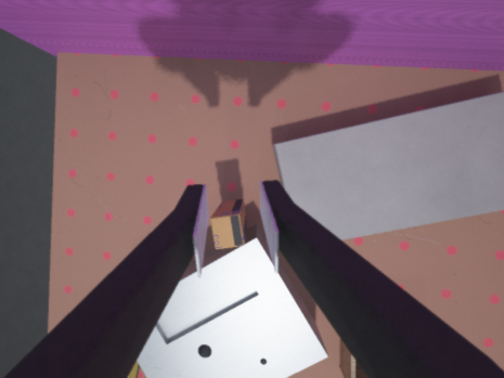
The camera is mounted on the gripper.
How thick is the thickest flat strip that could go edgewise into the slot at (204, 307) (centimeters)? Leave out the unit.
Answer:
3
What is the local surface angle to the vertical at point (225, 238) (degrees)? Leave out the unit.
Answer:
90
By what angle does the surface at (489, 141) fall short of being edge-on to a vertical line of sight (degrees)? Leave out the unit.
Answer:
90
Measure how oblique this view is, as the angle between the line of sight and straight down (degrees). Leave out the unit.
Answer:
7
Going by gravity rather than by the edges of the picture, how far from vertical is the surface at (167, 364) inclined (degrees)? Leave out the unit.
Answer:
90
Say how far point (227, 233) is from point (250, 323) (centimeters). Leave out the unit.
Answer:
9
